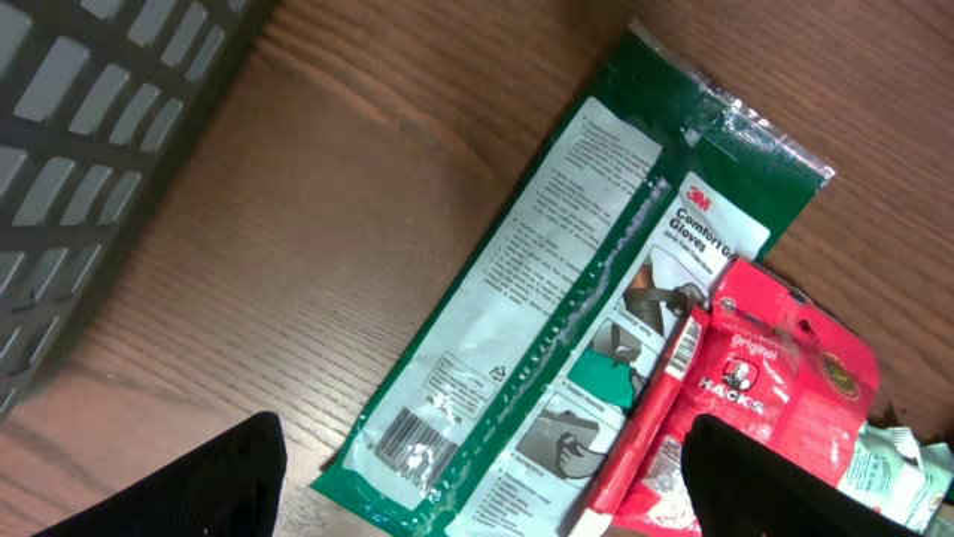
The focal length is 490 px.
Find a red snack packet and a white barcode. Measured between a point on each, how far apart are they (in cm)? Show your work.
Red snack packet: pixel (783, 375), depth ≈ 24.8 cm
White barcode: pixel (415, 449), depth ≈ 25.9 cm
Difference across the image ≈ 19.6 cm
Depth difference = 25.9 - 24.8 = 1.1 cm
Distance = √(difference across the image² + depth difference²) = √(19.6² + 1.1²) = 19.6 cm
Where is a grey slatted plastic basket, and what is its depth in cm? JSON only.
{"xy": [117, 66], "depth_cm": 15.9}
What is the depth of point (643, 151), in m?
0.263
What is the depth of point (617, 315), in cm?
25.8
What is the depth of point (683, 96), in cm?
26.6
